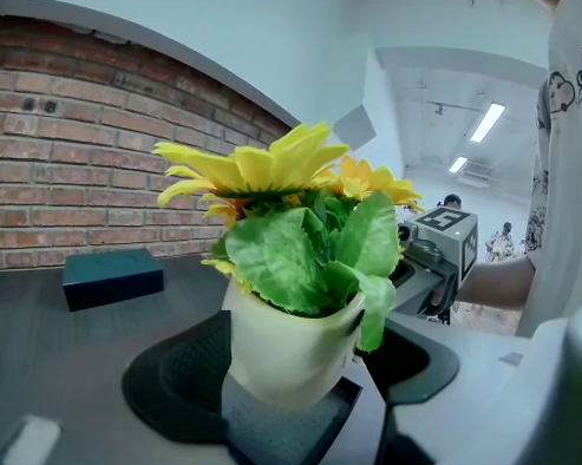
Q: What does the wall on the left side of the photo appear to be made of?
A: Reddish-brown bricks
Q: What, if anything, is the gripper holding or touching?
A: The gripper's black fingers are around a white pot containing yellow flowers.
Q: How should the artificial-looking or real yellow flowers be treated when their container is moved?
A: Avoid crushing the petals and leaves
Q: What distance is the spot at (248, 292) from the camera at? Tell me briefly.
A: Roughly 0.073 m from the viewpoint.
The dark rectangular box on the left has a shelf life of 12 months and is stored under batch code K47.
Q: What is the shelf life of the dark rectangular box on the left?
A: 12 months
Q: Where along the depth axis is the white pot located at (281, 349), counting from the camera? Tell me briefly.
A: Approximately 0.065 m.
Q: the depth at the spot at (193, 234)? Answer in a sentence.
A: That's 0.647 m.
